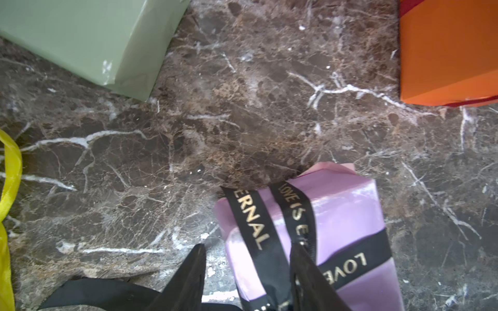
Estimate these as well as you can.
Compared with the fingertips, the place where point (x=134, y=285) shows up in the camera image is lower.
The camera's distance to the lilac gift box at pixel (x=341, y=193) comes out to 14cm.
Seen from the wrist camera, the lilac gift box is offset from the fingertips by 8cm to the right.
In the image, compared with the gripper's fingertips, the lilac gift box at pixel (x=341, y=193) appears higher.
